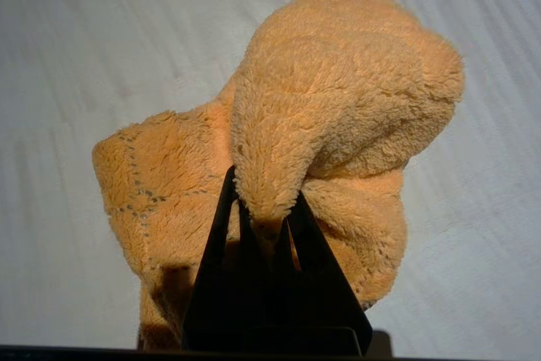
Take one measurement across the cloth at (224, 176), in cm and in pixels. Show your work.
Actual span ≈ 13.6 cm
Opposite edges: (103, 202), (442, 131)
Span in pixels = √((442 − 103)² + (202 − 131)²) = 346 px
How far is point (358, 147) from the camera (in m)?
0.114
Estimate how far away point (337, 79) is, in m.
0.097
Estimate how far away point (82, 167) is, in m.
0.179
